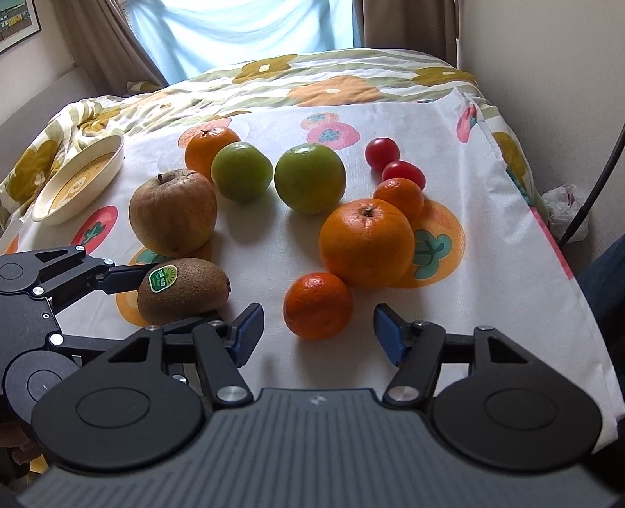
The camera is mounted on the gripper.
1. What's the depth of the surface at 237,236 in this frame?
22.5 cm
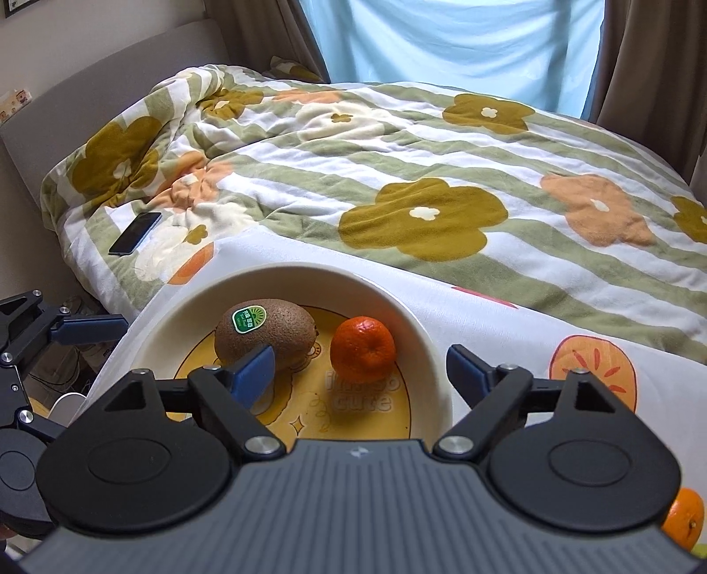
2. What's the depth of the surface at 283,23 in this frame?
113.7 cm
